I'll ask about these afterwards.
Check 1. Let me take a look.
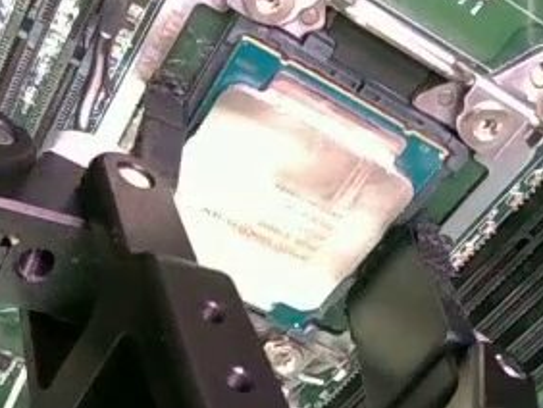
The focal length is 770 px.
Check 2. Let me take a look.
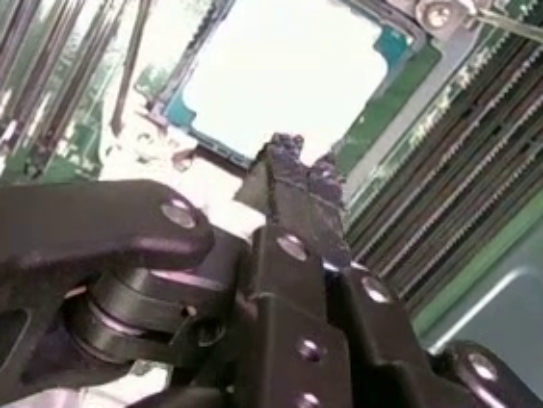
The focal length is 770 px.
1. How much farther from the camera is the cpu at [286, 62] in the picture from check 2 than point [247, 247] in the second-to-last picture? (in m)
0.042 m
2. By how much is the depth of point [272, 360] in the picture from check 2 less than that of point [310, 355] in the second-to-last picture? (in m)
0.092 m
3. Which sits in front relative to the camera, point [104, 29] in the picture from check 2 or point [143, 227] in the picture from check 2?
point [143, 227] in the picture from check 2
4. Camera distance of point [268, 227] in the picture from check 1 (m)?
0.153 m
